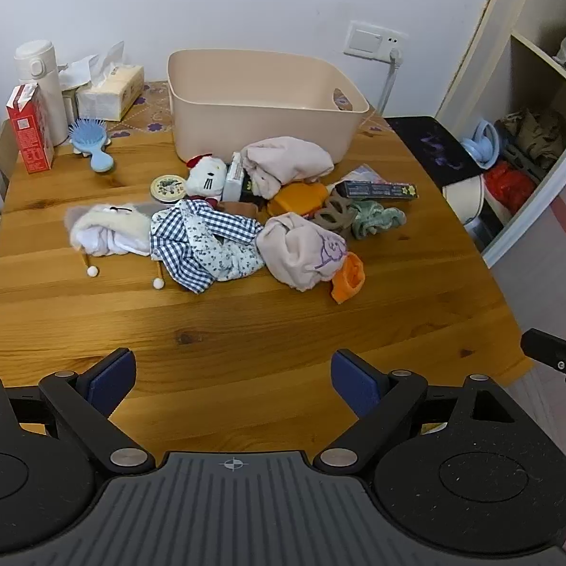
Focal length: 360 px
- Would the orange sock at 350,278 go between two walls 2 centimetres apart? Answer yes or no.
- No
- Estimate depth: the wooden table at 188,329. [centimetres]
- The wooden table at 188,329 has a depth from the camera of 38.3 centimetres.
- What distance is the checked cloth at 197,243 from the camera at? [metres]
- The depth of the checked cloth at 197,243 is 0.400 metres.
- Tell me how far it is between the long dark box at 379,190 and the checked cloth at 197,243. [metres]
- The long dark box at 379,190 and the checked cloth at 197,243 sit about 0.309 metres from each other.
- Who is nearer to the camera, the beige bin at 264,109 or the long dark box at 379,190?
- From the camera's viewpoint, the closer of the beige bin at 264,109 and the long dark box at 379,190 is the beige bin.
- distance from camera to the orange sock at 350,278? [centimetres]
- Along the camera's viewing axis, the orange sock at 350,278 is 43.8 centimetres out.
